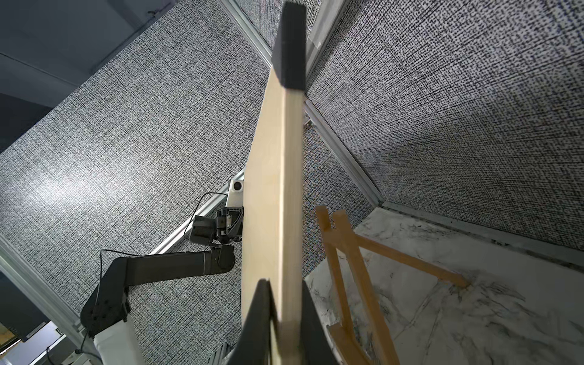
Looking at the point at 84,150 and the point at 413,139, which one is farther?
the point at 84,150

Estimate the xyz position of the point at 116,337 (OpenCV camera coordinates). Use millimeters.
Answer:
(-337, 301, 411)

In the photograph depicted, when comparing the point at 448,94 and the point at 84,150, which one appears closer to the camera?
the point at 448,94

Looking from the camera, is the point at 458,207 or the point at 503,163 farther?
the point at 458,207

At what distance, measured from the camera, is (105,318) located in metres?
0.41

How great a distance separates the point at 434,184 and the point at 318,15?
1.289 feet

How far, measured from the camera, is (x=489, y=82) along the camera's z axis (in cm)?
23.4

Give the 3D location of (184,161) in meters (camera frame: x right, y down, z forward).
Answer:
(-0.338, -0.051, 0.694)

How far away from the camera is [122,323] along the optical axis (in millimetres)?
419

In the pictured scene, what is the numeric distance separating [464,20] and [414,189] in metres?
0.38

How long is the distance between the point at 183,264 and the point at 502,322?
22.97 inches

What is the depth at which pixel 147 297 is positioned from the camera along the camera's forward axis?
708 millimetres

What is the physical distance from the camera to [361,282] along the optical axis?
247 mm

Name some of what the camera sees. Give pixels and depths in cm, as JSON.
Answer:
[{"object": "wooden easel", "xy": [350, 262], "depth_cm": 25.5}]

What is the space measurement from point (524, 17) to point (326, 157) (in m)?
0.54

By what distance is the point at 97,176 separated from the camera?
2.190ft

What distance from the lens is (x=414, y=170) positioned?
1.547 feet

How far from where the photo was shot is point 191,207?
70.5 cm
